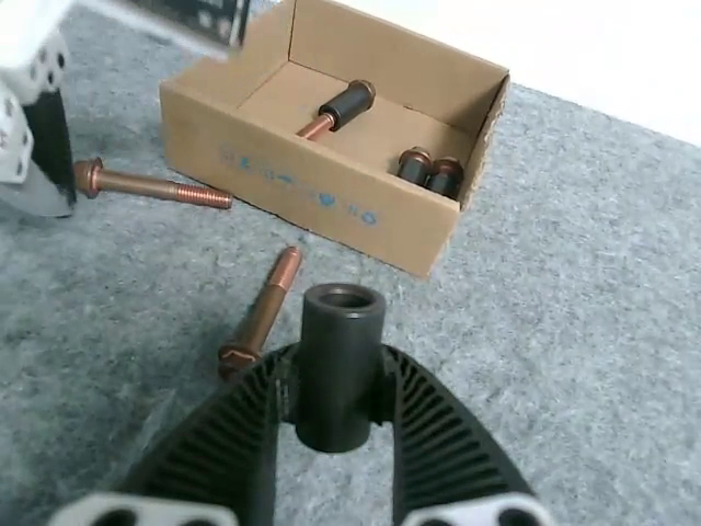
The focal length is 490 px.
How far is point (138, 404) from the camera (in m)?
0.186
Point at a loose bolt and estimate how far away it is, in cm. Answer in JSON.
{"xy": [259, 311], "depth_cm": 21.2}
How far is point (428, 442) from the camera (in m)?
0.092
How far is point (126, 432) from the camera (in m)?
0.179
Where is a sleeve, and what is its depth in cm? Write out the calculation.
Position in the image: (342, 329)
Opposite edges: (294, 363), (378, 372)
Apparent size = √((378 - 294)² + (372 - 363)²) = 84 px
Real size ≈ 2.1 cm
Depth = focal length × real size / apparent size = 490 × 2.1 / 84 = 12.2 cm
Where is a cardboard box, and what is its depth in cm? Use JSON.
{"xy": [329, 203], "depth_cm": 24.0}
